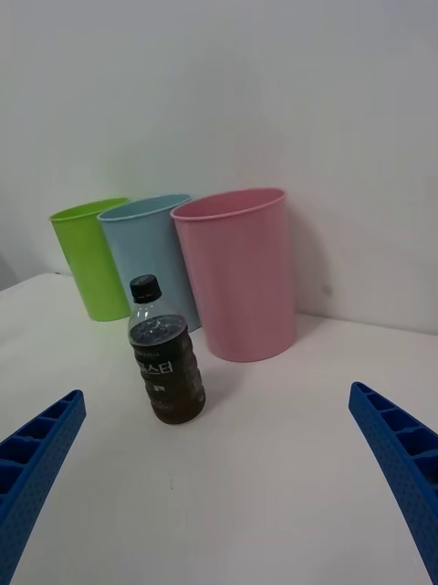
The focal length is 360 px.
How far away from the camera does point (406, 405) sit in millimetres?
400

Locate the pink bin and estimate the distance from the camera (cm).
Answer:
(239, 274), 47.4 cm

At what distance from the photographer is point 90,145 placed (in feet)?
2.500

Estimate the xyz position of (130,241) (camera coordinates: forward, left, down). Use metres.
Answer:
(0.567, 0.133, -0.084)

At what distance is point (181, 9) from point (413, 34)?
0.327m

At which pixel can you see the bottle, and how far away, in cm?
[166,366], 39.9 cm

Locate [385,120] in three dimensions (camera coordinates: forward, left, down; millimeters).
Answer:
(433, -208, -214)

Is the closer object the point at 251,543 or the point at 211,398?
the point at 251,543

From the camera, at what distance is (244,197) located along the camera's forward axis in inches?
22.39

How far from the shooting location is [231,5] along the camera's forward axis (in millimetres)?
477

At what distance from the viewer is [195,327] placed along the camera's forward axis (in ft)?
2.138

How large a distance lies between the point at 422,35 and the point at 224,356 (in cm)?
45.6

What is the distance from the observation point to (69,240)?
26.83 inches

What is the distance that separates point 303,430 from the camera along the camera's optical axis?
0.397 metres

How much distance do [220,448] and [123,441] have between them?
12.1 centimetres

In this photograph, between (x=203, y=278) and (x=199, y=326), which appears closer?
(x=203, y=278)

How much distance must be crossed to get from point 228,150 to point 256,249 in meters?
0.211

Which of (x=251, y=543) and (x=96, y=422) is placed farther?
(x=96, y=422)

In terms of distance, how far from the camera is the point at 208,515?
1.073 ft
